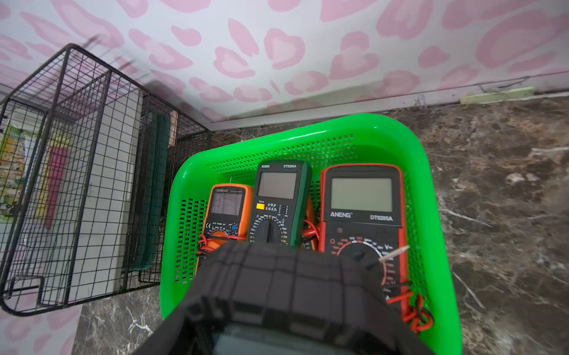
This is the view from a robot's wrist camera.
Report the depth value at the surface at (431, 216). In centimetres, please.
18.6 cm
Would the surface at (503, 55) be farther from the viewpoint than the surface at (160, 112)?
no
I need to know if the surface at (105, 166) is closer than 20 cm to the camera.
no
